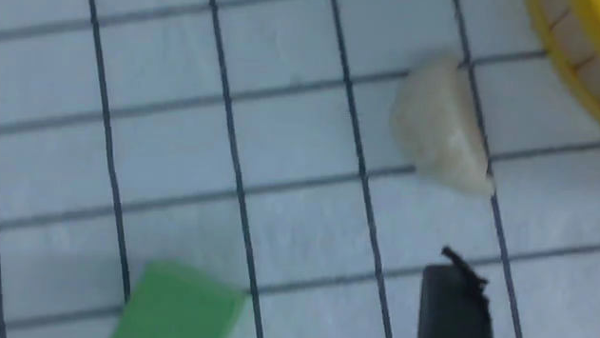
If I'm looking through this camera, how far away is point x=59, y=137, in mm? 338
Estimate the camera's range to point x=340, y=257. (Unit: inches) 12.8
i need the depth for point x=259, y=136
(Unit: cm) 33.4
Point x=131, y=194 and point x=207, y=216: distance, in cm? 3.1
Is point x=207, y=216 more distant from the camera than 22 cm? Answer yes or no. yes
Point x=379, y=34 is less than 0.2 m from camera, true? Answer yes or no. no
